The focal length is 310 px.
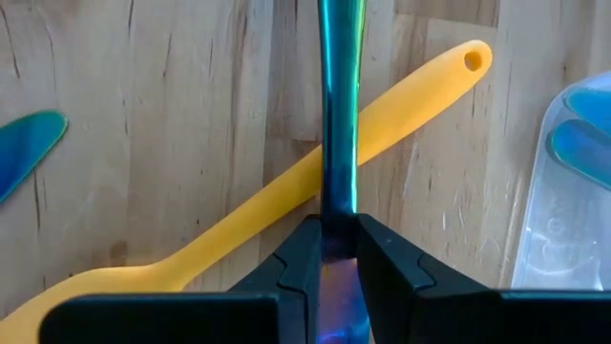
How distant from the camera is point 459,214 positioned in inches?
4.21

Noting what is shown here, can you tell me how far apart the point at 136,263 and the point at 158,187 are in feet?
0.080

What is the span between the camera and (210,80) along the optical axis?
3.65 inches

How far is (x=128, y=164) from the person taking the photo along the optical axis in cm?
9.1

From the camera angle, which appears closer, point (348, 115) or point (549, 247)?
point (348, 115)

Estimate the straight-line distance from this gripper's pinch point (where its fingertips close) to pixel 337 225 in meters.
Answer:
0.017

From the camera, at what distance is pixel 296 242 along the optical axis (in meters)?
0.080

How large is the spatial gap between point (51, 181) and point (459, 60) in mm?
125

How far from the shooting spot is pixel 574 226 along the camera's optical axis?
0.113 meters

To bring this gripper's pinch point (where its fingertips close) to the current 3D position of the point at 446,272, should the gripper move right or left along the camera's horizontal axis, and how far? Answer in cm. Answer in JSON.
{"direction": "right", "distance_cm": 1.8}

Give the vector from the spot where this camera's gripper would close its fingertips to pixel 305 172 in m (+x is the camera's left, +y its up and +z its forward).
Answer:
(0.012, 0.018, -0.019)

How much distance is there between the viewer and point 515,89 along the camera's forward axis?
10.6 centimetres

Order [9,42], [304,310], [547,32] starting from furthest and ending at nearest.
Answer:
1. [547,32]
2. [9,42]
3. [304,310]

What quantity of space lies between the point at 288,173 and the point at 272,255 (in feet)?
0.088

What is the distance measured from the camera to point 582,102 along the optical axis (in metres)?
0.108

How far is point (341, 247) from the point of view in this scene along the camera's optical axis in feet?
0.308

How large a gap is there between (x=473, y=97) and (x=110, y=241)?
0.125 meters

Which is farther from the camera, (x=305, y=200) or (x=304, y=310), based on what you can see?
(x=305, y=200)

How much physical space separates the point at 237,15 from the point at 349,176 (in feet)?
0.193

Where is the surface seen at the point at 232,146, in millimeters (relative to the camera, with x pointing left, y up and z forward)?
(24, 8, 95)

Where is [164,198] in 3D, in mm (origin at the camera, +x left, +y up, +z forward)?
(45, -8, 94)

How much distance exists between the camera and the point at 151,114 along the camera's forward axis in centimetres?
9.1

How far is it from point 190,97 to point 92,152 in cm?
3.3

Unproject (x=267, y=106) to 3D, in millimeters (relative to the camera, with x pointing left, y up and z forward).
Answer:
(13, 20, 96)

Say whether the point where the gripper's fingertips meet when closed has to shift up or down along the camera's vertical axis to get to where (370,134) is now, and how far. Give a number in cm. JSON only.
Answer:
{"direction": "up", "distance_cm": 3.0}

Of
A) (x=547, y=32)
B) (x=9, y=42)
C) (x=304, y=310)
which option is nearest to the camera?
(x=304, y=310)
